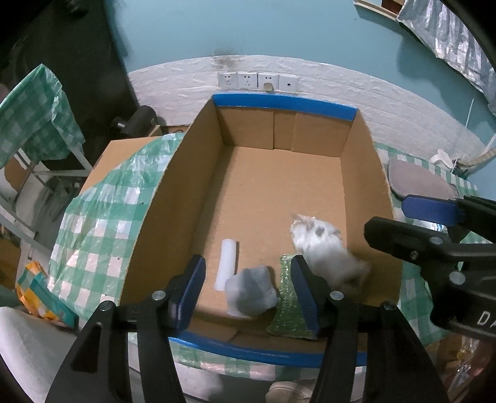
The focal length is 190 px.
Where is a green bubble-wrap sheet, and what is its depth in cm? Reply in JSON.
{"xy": [287, 306], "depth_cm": 19.5}
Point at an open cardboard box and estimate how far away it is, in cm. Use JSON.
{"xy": [161, 198], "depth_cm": 17.8}
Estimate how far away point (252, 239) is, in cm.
25.2
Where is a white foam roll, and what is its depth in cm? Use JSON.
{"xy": [227, 264], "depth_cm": 22.4}
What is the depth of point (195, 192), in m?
0.25
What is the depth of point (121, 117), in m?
0.73
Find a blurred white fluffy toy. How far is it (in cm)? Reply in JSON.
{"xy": [323, 248], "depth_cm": 18.4}
